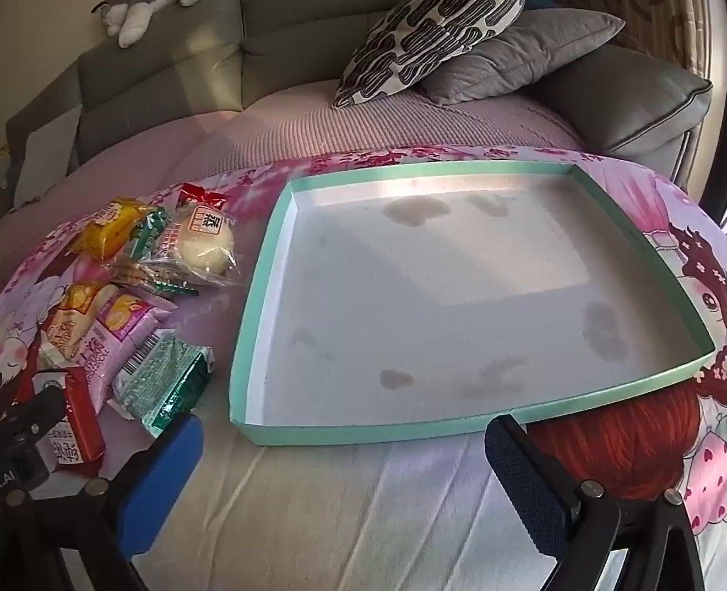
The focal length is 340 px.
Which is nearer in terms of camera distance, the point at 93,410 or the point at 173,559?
the point at 173,559

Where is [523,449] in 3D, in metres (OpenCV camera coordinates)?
(0.046, 0.042, 0.080)

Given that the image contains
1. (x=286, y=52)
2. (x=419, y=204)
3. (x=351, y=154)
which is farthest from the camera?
(x=286, y=52)

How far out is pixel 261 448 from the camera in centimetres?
16.2

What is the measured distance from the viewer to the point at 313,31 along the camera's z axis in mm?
749

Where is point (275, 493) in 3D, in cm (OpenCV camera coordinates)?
(-4.2, 9.8, 14.3)

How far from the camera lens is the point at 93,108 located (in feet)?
2.81

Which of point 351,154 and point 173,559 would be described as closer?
point 173,559

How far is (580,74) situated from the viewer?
1.289 ft

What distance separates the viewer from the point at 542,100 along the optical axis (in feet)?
1.57

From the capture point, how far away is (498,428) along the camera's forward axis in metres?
0.10

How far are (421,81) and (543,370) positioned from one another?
20.60 inches

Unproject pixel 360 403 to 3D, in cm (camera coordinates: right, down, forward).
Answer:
(-0.1, 5.7, 17.3)

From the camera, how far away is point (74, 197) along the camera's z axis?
0.59 m

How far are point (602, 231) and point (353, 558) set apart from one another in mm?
298

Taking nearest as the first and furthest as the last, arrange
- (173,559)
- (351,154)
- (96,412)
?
(173,559) → (96,412) → (351,154)

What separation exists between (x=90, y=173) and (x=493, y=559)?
1.14 meters

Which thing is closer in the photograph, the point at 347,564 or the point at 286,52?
the point at 347,564

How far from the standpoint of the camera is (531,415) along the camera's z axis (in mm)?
141

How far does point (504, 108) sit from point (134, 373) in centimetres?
58.6

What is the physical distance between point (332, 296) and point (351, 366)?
2.26 inches

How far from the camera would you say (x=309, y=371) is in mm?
190

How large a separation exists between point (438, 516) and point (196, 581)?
4.93 inches
